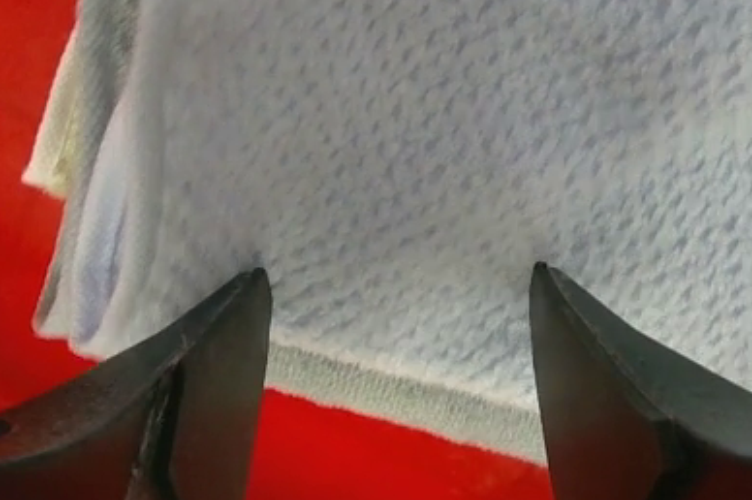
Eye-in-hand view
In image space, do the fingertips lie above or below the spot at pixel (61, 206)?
Below
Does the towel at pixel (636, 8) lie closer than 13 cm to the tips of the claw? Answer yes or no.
Yes
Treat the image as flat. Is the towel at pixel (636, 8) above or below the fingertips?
Above
